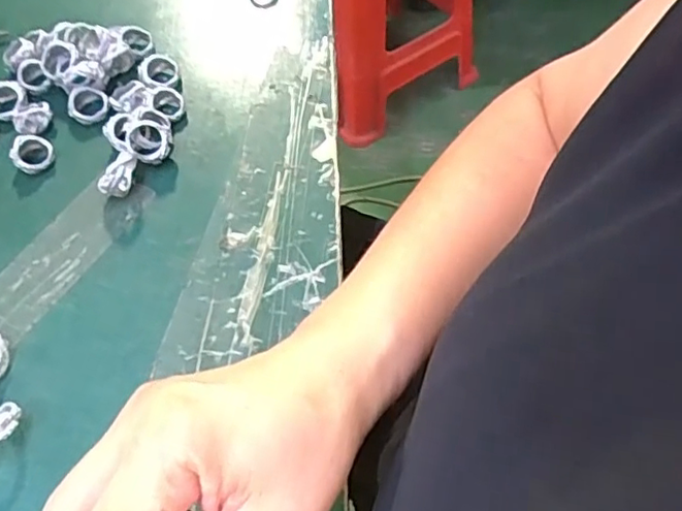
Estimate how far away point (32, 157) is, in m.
0.39
